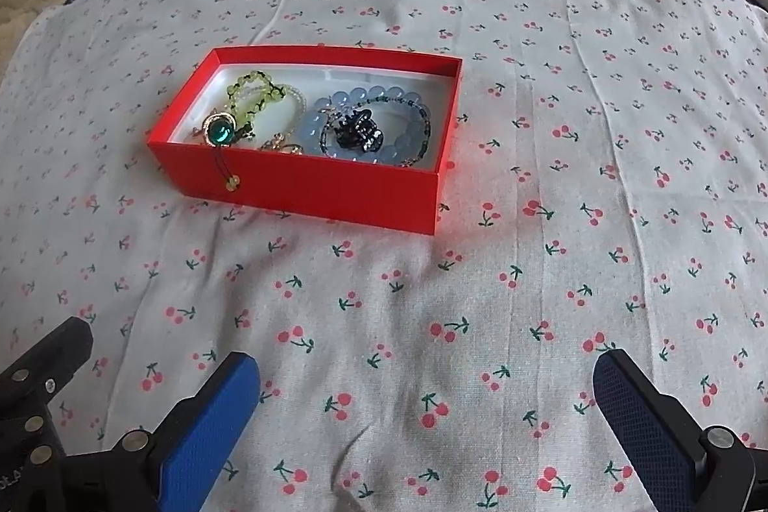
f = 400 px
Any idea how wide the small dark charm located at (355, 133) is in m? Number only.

0.024

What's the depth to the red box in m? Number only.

0.201

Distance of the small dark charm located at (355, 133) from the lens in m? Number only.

0.205

